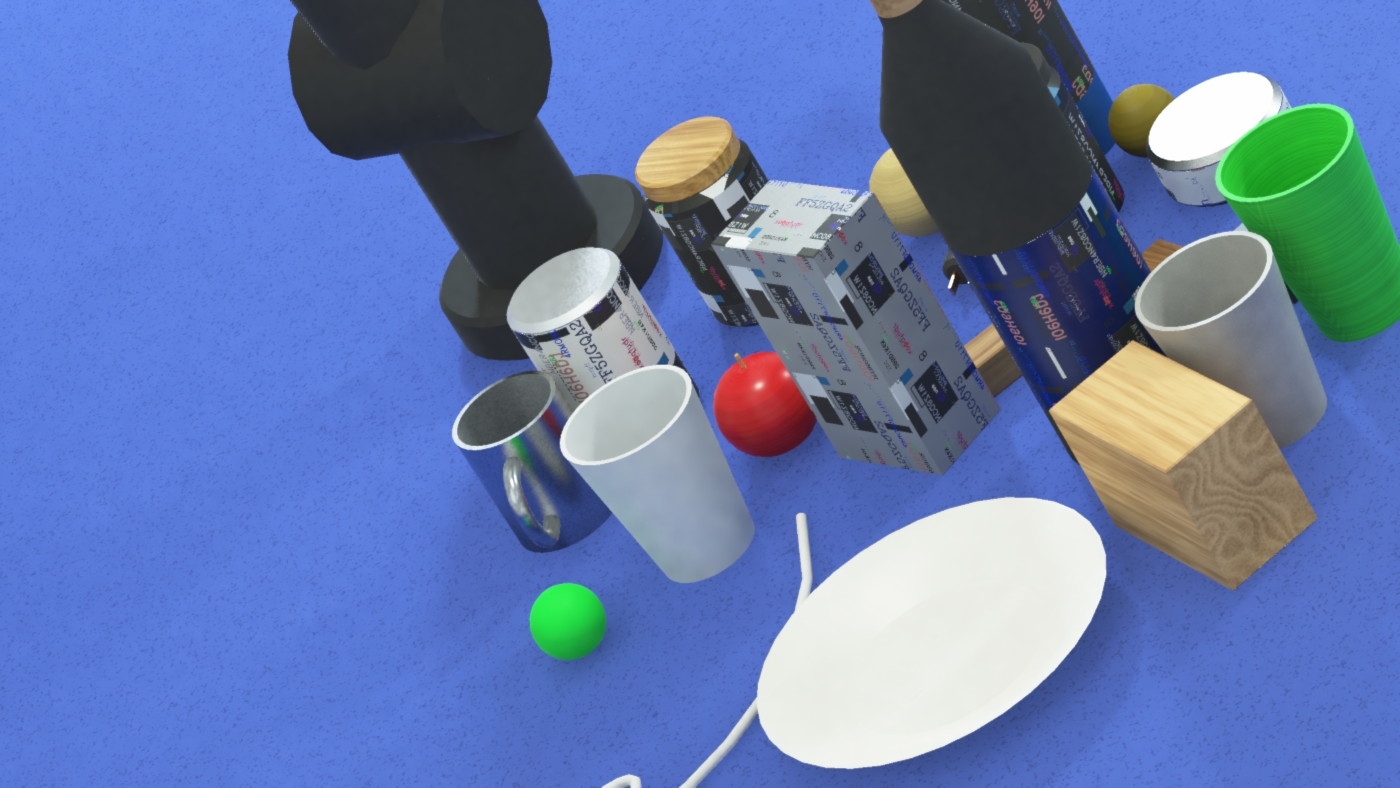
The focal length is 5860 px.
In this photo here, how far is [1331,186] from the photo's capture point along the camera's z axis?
3096 millimetres

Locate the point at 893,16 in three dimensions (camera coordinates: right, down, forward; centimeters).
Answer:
(10.1, -19.6, 304.7)

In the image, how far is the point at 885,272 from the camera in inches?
126.18

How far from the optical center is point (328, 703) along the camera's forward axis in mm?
3373

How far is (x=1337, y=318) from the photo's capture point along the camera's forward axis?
10.336ft

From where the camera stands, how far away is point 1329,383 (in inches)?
123.66

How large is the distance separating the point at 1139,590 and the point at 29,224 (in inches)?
47.32

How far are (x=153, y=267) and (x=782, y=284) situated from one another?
0.797 metres

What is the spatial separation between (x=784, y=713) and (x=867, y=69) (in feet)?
2.136

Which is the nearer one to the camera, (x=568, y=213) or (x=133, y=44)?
(x=568, y=213)

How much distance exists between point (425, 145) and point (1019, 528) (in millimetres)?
544

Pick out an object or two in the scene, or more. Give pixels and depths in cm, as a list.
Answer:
- can [1208, 132]: 332.6 cm
- block [1184, 464]: 299.9 cm

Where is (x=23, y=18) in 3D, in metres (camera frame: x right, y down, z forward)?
(-0.497, -0.276, 4.301)

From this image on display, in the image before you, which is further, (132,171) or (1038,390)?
(132,171)

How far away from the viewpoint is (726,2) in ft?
12.467

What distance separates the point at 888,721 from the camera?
3087mm

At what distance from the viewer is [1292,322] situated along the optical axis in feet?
10.141
